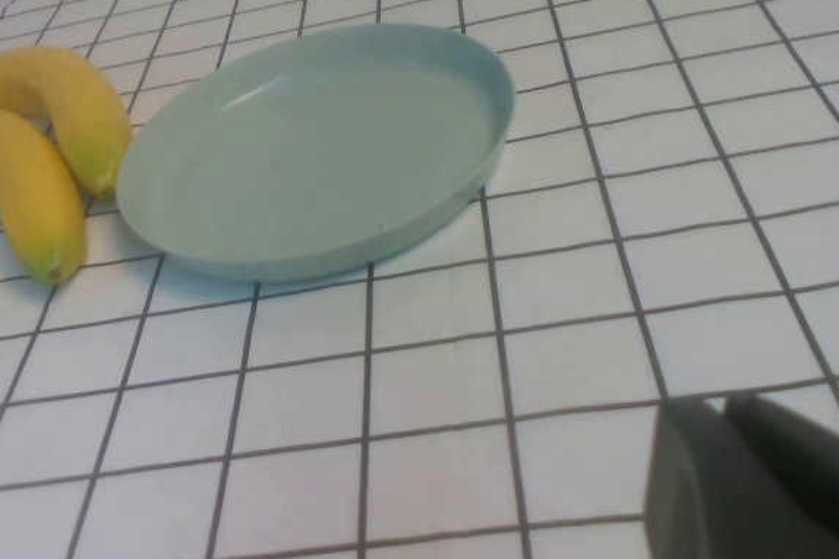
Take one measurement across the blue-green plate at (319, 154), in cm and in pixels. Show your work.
True size: about 18.9 cm
Opposite edges: (125, 219), (513, 90)
Apparent size = sqrt((513 - 125)^2 + (219 - 90)^2) = 409 px
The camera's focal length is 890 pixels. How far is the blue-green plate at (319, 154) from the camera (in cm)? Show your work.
Distance from the camera = focal length * true size / apparent size = 890 * 18.9 / 409 = 41.1 cm
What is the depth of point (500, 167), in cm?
41.0
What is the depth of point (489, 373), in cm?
31.4
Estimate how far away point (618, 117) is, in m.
0.421
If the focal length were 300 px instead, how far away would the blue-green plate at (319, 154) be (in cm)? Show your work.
Distance from the camera = focal length * true size / apparent size = 300 * 18.9 / 409 = 13.9 cm
